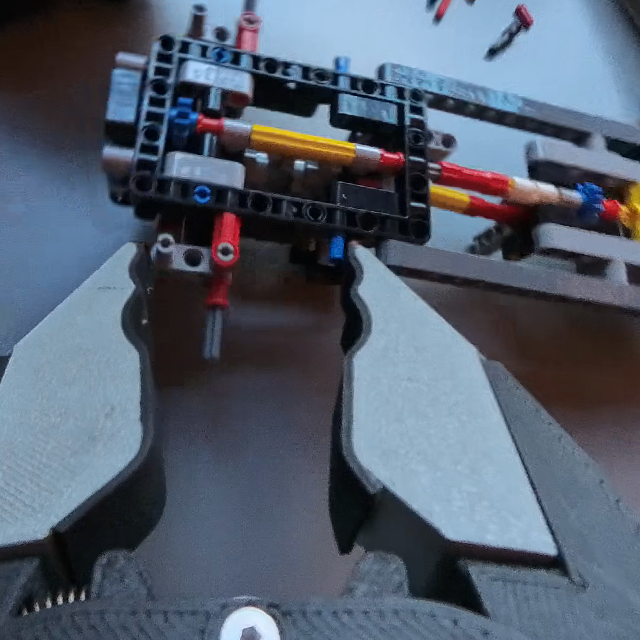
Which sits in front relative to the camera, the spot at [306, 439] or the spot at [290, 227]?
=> The spot at [290, 227].
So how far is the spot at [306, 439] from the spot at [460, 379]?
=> 8.7 centimeters.
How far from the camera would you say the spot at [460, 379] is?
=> 9.3 centimeters.
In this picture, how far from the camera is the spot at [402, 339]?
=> 10.1 centimeters.
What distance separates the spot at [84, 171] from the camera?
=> 18.3 centimeters.
